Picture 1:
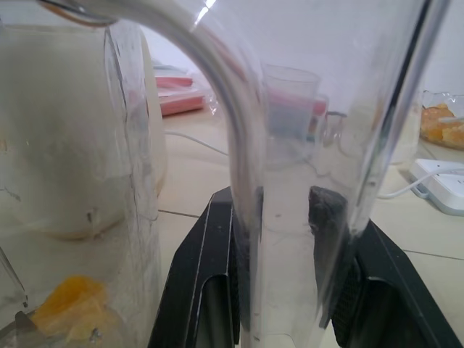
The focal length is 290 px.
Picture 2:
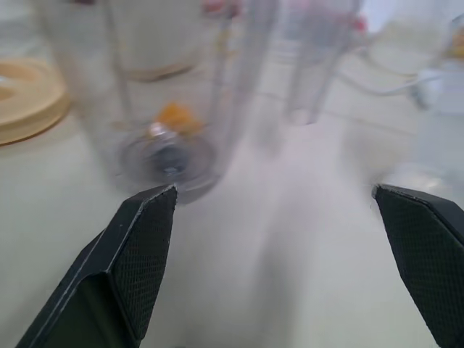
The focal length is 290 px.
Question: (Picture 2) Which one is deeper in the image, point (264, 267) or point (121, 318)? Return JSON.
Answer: {"answer": "point (264, 267)"}

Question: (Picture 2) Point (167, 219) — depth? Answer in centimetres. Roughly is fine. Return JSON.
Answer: {"answer_cm": 9}

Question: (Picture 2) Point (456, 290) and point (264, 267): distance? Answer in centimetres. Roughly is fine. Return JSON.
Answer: {"answer_cm": 12}

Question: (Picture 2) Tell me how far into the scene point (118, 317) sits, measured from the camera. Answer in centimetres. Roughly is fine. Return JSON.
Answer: {"answer_cm": 6}

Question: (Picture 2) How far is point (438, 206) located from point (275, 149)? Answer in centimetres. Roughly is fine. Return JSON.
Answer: {"answer_cm": 20}

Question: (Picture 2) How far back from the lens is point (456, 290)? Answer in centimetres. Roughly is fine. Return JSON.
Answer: {"answer_cm": 6}

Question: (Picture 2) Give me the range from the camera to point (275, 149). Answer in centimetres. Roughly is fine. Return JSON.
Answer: {"answer_cm": 27}

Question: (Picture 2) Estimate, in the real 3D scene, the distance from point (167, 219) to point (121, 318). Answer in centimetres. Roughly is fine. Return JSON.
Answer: {"answer_cm": 3}

